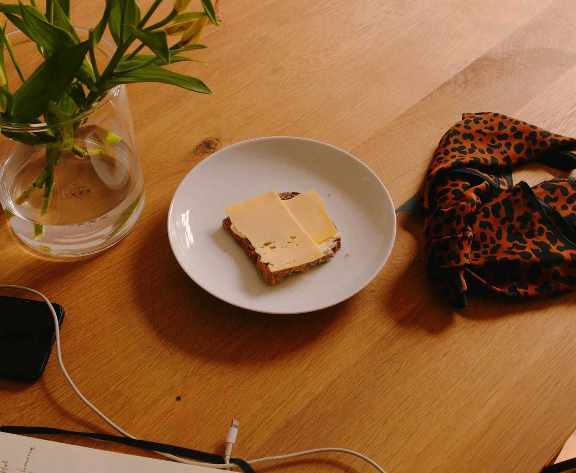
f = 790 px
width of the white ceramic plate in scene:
211 millimeters.
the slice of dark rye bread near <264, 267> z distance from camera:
691 millimeters.
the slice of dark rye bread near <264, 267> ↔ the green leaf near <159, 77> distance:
186 millimeters.
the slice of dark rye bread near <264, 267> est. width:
100 millimeters.
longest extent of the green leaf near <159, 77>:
79 millimeters.
